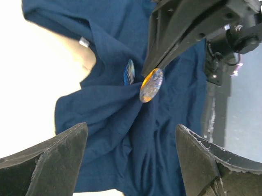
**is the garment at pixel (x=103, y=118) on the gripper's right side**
No

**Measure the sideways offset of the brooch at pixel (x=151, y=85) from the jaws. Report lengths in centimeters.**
Right: 2.1 cm

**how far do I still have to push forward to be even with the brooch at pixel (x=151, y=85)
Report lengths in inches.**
2.8 in

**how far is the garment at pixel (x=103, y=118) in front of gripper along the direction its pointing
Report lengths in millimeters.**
77 mm

